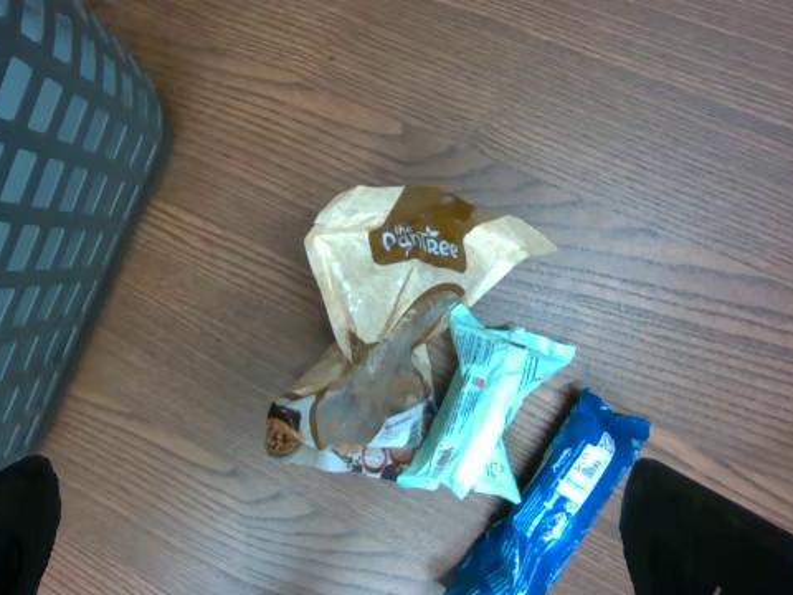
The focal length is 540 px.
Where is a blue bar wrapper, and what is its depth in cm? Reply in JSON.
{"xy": [517, 561], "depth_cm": 33.9}
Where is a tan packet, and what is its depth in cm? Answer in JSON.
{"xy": [410, 253], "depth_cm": 31.2}
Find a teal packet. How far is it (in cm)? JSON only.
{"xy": [509, 357], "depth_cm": 33.4}
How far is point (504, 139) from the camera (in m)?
0.37
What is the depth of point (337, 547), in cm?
40.0
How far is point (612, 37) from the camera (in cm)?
35.9
